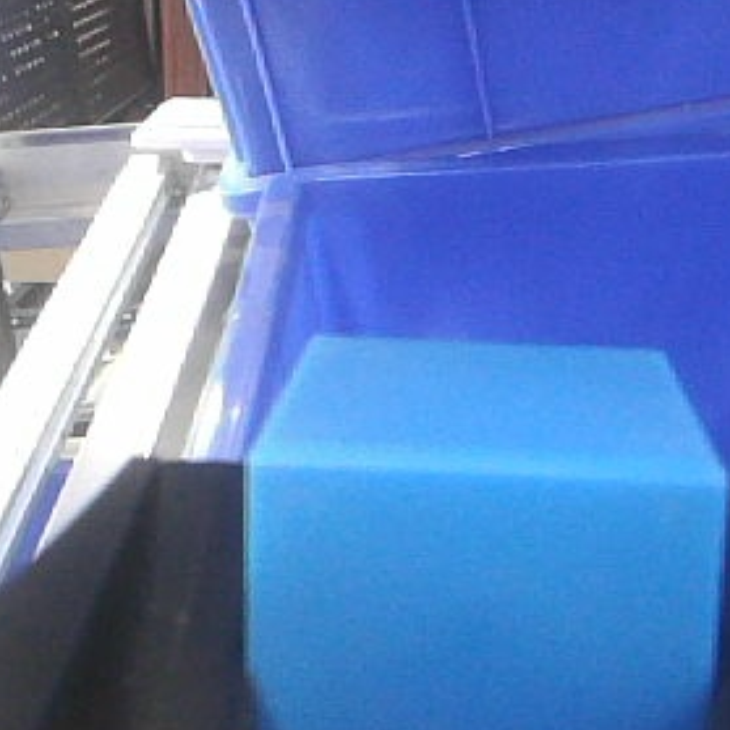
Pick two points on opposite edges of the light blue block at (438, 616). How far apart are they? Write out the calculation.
Real size ≈ 3.6 cm
Endpoints: (250, 610), (718, 627)
Size in the image = √((718 − 250)² + (627 − 610)²) = 468 px
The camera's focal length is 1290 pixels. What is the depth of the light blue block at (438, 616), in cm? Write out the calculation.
Distance from the camera = focal length × real size ÷ size in the image = 1290 × 3.6 ÷ 468 = 9.9 cm
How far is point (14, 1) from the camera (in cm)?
237.8
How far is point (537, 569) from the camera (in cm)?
9.8
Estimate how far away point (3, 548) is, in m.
0.661
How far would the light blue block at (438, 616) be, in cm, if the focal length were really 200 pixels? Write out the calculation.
Distance from the camera = focal length × real size ÷ size in the image = 200 × 3.6 ÷ 468 = 1.5 cm
